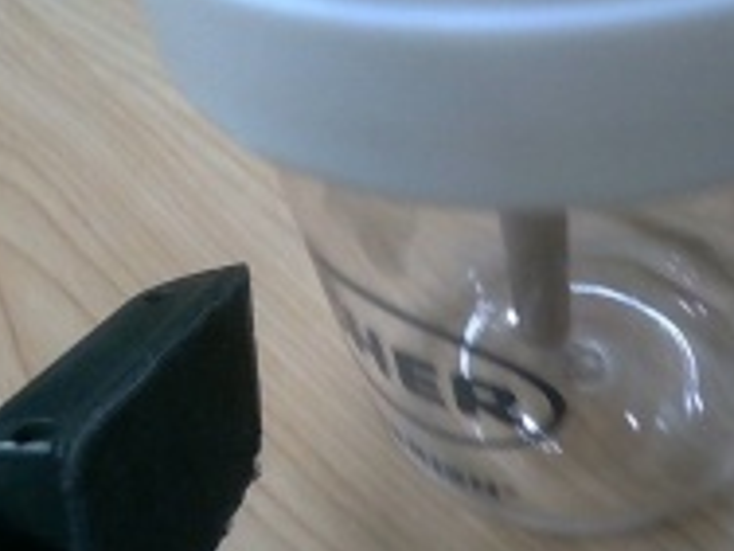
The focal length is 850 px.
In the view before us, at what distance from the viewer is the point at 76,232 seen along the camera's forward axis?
0.670 feet

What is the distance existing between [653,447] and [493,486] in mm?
23

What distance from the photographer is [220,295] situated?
8.6cm

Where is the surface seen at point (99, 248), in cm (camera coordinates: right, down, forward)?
(-5.7, -0.6, 20.0)

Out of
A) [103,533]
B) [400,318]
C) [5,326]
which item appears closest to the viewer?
[103,533]

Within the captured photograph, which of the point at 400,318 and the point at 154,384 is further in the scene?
the point at 400,318

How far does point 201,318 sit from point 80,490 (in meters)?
0.021

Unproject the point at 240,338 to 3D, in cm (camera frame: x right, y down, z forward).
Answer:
(-1.2, 0.6, 8.8)

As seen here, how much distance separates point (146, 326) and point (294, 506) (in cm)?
7.6

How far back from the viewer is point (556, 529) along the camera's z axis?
0.414 ft

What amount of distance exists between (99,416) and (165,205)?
0.142 metres

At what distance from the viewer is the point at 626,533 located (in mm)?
130

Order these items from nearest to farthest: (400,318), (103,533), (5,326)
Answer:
(103,533) → (400,318) → (5,326)

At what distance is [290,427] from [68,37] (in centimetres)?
15.7

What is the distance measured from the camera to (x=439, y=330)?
9.4 cm

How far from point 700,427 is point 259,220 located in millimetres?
111

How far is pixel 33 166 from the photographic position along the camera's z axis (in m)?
0.224

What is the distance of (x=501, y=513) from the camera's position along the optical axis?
12.6 cm

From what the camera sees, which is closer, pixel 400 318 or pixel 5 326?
pixel 400 318

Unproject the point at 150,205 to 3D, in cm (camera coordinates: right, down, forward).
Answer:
(-4.8, -1.6, 20.6)

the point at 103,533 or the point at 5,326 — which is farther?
the point at 5,326

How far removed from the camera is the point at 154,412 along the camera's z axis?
2.93 inches

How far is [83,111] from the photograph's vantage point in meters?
0.234
